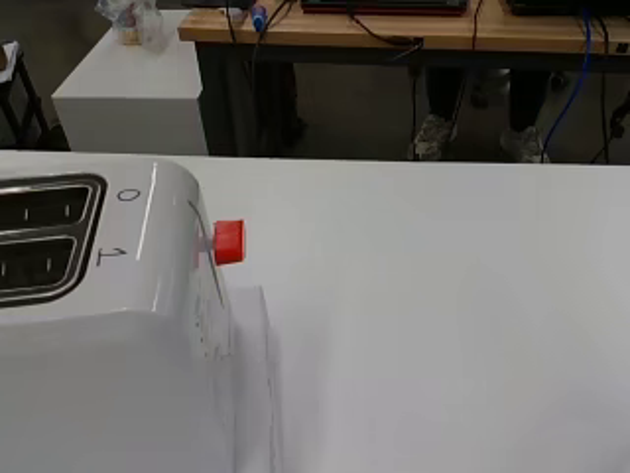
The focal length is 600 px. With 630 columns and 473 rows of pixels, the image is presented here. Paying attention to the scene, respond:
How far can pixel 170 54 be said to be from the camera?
164.2 cm

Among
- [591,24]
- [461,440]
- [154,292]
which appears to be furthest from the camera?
[591,24]

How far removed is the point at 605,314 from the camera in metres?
0.523

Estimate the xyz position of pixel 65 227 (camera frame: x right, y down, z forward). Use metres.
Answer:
(-0.145, -0.005, 0.348)

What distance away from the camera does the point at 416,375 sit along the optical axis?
48.7 cm

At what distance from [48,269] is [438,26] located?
3.006 ft

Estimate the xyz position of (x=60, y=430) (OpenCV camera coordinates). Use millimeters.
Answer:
(-140, 105, 327)

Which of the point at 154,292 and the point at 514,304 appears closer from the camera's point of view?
the point at 154,292

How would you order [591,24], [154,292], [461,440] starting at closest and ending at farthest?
1. [154,292]
2. [461,440]
3. [591,24]

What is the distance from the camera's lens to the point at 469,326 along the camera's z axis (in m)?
0.521

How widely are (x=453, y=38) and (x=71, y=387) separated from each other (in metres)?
0.934

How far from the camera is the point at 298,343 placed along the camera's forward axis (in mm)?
513

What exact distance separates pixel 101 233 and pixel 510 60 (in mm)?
923

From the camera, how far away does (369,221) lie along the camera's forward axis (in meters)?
0.627

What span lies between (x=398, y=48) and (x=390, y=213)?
0.557 meters

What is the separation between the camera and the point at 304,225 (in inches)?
24.61

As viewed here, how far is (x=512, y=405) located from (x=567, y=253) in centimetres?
18.7

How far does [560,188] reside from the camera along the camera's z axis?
25.68 inches

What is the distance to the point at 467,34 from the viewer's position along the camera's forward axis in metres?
1.054

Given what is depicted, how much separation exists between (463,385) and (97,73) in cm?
141.6

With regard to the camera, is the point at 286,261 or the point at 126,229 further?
the point at 286,261

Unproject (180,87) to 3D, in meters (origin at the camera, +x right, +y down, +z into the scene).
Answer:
(-0.346, -0.375, 1.510)
